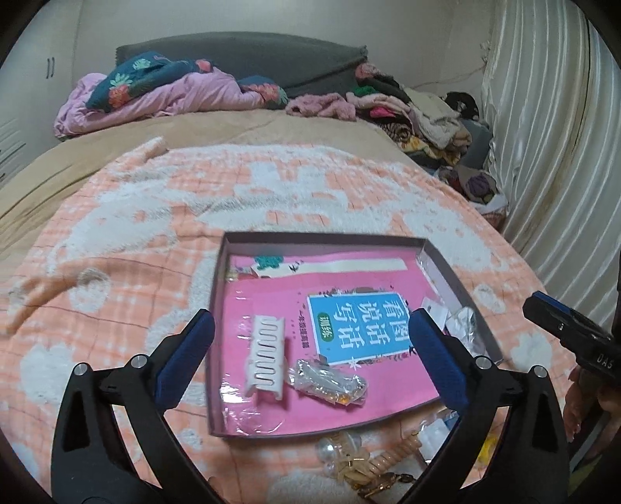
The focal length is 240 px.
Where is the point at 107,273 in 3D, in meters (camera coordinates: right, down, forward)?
(-0.250, 0.033, 0.215)

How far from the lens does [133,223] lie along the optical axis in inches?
12.04

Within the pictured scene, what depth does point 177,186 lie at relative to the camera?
0.410m

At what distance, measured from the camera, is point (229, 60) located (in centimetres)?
133.9

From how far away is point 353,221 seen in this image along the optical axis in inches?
16.43

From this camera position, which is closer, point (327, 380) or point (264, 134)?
point (327, 380)

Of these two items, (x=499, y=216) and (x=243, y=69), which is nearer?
(x=499, y=216)

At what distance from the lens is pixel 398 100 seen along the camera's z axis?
4.446 feet

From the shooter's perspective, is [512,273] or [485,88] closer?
[512,273]

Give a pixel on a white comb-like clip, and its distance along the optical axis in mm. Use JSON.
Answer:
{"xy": [266, 357], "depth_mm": 171}

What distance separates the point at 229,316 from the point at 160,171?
412 millimetres

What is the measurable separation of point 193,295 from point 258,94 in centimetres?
133.6

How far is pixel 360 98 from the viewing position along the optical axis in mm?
1476

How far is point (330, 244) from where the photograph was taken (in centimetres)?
32.3

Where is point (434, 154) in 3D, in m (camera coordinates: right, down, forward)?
(0.901, -0.675, 1.476)

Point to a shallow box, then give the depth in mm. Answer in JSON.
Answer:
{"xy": [322, 237], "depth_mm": 316}

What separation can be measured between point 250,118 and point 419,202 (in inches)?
34.70

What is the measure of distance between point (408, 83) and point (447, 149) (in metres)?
0.835

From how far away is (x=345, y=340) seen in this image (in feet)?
0.756
